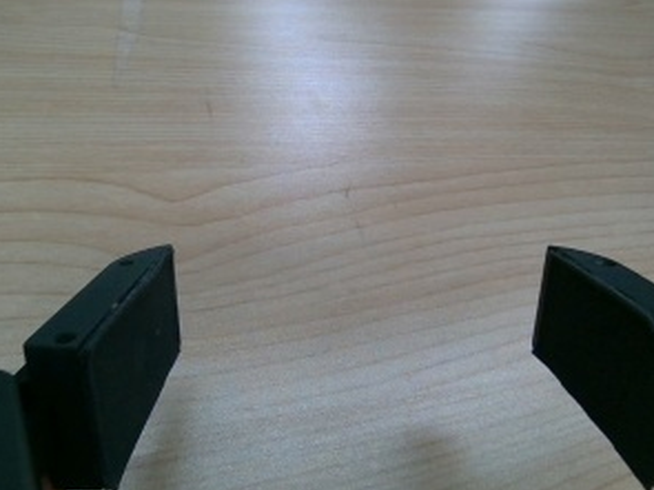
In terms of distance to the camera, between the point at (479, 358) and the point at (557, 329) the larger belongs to the point at (479, 358).
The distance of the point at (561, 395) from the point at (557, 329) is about 0.05m.
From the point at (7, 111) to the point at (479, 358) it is 0.18m.
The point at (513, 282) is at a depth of 0.15m.
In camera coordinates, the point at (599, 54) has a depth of 0.27m.
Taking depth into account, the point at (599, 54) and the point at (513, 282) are 0.19m apart.
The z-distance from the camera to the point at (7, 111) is 0.17m.
